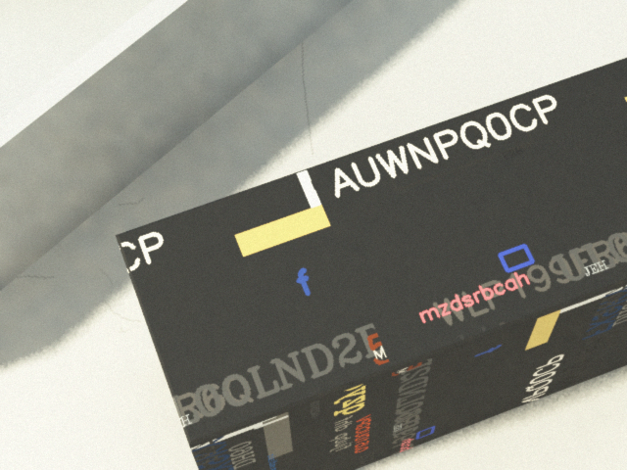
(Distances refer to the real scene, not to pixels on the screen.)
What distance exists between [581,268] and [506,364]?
43 millimetres

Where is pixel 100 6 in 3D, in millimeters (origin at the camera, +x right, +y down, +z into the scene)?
(-82, -88, 492)

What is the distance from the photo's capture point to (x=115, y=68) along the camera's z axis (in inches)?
15.80

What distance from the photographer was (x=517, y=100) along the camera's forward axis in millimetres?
368

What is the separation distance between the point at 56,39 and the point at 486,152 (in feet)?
0.653

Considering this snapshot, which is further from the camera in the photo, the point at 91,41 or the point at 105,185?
the point at 91,41

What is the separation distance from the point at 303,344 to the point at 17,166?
0.119 m

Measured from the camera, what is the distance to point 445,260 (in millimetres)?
347

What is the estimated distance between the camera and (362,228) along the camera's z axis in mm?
352

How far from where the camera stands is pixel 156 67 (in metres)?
0.419

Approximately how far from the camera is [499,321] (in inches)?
13.36

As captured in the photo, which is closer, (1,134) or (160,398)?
(1,134)

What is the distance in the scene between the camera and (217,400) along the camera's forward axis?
33.2cm

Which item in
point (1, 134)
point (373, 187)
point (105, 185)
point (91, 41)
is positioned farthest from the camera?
point (91, 41)

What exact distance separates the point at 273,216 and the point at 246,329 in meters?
0.034

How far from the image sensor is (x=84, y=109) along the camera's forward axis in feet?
1.328

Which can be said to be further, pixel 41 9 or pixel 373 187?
pixel 41 9

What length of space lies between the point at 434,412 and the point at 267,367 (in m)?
0.076

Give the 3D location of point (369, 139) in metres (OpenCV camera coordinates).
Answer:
(0.021, -0.035, 0.469)

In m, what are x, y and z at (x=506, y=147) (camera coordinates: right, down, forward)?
(0.054, -0.025, 0.361)

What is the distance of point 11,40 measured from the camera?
1.593 ft

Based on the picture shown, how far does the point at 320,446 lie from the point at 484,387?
0.053 m

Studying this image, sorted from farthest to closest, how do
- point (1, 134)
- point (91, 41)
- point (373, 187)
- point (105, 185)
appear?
1. point (91, 41)
2. point (105, 185)
3. point (1, 134)
4. point (373, 187)
